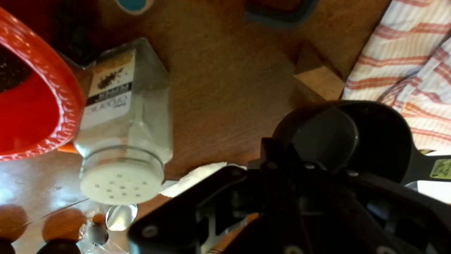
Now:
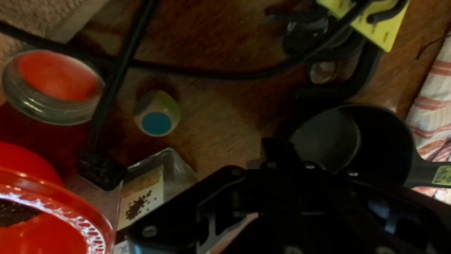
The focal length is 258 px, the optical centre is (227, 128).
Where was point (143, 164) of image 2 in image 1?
[115, 50]
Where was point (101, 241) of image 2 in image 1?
[71, 105]
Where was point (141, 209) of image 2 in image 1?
[111, 81]
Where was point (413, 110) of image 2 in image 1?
[373, 38]
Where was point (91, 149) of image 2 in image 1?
[65, 9]
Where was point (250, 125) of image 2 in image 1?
[223, 27]
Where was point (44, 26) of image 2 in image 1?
out of view
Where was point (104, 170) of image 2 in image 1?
[77, 37]
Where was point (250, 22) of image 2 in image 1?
out of view
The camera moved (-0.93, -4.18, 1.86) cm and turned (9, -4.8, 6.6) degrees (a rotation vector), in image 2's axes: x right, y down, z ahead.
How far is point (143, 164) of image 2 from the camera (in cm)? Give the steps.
Match in image 1: (115, 50)
Lens distortion: small
With the camera's turn undone = (115, 50) rotated by (-9, 4.8, -6.6) degrees = (137, 105)
Parallax in y = 105 - 164 = -59 px
Pixels from centre = 105 - 128 = -23 px
Depth = (focal length * move down - pixels from centre * move ahead) / parallax = (258 * (-4.18) - (-23) * 1.86) / (-59) = (-1078.44 - (-42.78)) / (-59) = -1035.66 / (-59) = 17.6 cm
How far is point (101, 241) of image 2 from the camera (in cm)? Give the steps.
Match in image 1: (71, 105)
Lens distortion: small
With the camera's turn undone = (71, 105) rotated by (-9, 4.8, -6.6) degrees = (99, 162)
Parallax in y = 162 - 241 = -79 px
Pixels from centre = 162 - 128 = 34 px
Depth = (focal length * move down - pixels from centre * move ahead) / parallax = (258 * (-4.18) - 34 * 1.86) / (-79) = (-1078.44 - 63.24) / (-79) = -1141.68 / (-79) = 14.5 cm
